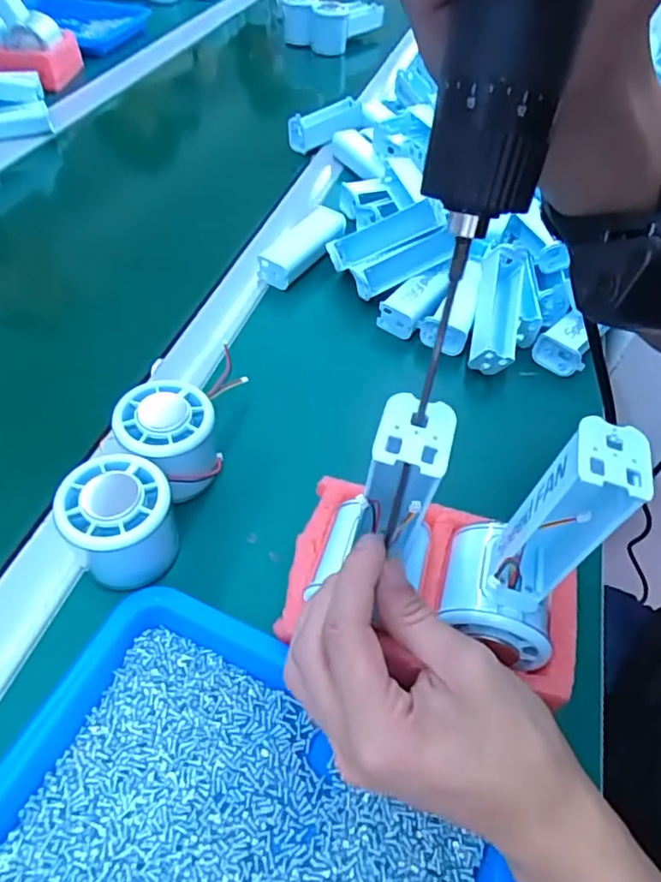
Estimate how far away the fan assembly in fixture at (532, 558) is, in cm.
24.3
